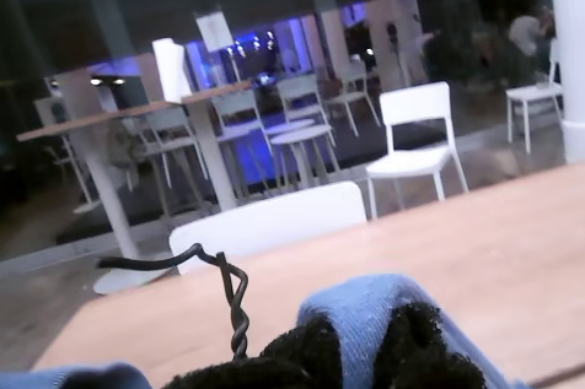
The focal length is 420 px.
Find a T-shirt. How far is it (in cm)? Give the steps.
Position in the image: (526, 28)
Opposite edges: (520, 49), (529, 16)
Apparent size = sqrt((529 - 520)^2 + (49 - 16)^2) = 34 px
Real size: about 28.9 cm
Depth = focal length * real size / apparent size = 420 * 28.9 / 34 = 357.0 cm
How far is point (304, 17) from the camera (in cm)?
340.2
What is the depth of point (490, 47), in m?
3.723
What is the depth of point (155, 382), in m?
0.596
